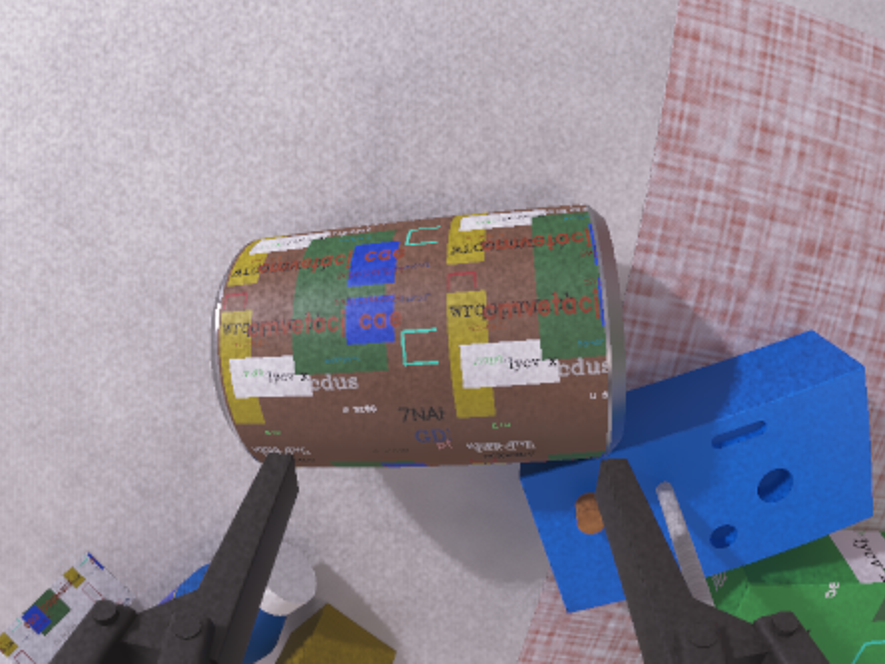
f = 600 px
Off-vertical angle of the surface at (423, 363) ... 80°
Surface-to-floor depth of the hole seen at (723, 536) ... 0.6 centimetres
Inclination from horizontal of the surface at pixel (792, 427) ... 0°
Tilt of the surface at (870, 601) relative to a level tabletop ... 0°
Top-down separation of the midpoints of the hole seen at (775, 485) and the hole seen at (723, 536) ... 2.4 centimetres
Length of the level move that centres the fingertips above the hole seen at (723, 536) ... 10.0 centimetres
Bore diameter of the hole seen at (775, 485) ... 1.3 centimetres
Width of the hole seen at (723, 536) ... 1.0 centimetres
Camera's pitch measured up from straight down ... 18°
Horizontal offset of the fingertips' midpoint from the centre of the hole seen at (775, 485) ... 10.5 centimetres
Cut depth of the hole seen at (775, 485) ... 0.9 centimetres
